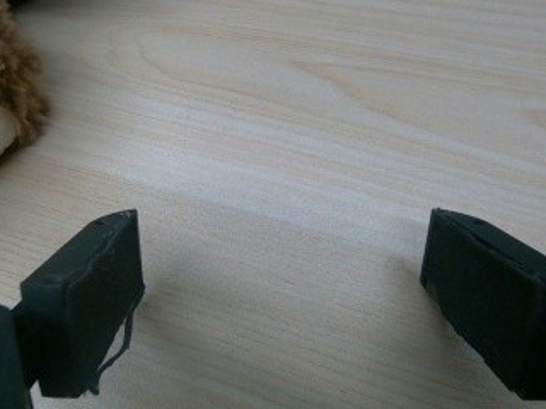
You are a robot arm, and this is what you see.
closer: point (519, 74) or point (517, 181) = point (517, 181)
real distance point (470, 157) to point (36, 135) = 154 millimetres
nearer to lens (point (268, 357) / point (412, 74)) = point (268, 357)
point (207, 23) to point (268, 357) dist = 142 millimetres
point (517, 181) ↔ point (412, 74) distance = 55 millimetres
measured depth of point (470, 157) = 127 millimetres
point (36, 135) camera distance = 133 millimetres
